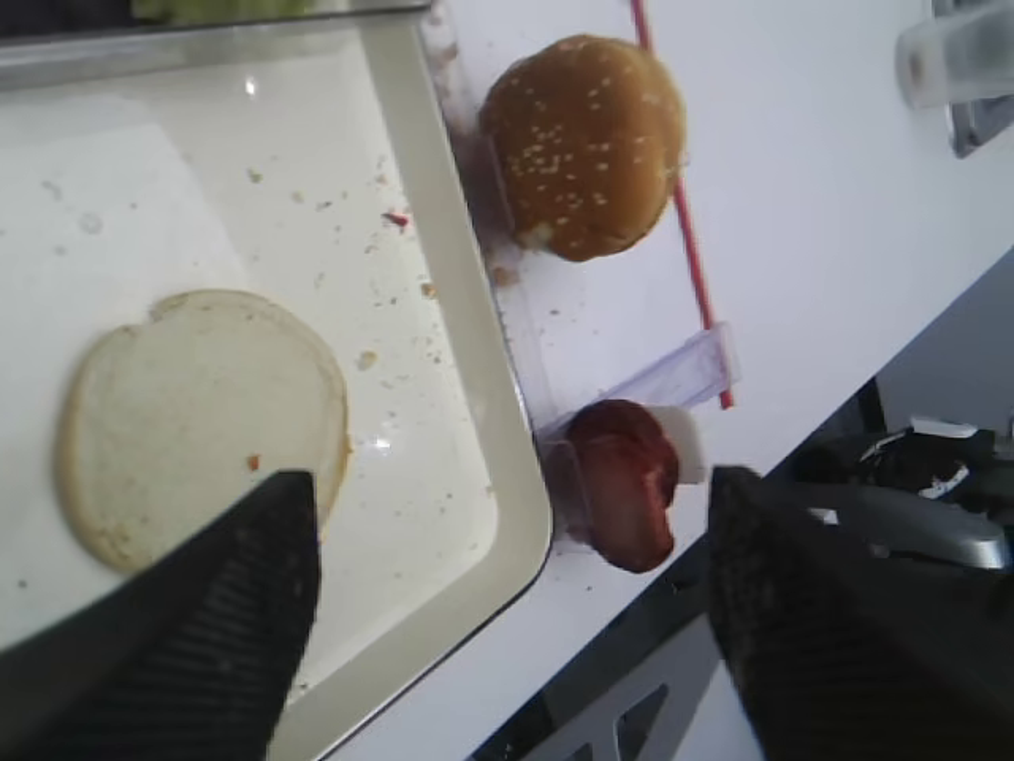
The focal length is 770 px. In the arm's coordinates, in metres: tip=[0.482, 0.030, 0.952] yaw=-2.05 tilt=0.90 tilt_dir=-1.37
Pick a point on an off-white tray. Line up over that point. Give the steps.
Off-white tray: at (460, 474)
Spot straight below the gripper: (125, 492)
Gap right in the image ≈ 0.131 m
Gap up in the image ≈ 0.002 m
Image right, in the arm's axes = (cos(yaw), sin(yaw)) = (cos(-2.05), sin(-2.05)) = (-0.461, -0.887)
Image up, in the arm's axes = (-sin(yaw), cos(yaw)) = (0.887, -0.461)
Move = gap right × image right + gap up × image up = 0.131 × (-0.461, -0.887) + 0.002 × (0.887, -0.461) = (-0.059, -0.117) m
Target = tip + move = (0.482, 0.030) + (-0.059, -0.117) = (0.423, -0.087) m
Length of the move = √((-0.059)² + (-0.117)²) = 0.131 m
Lined up before moving (within 0.02 m)? 0.131 ≥ 0.02, so no
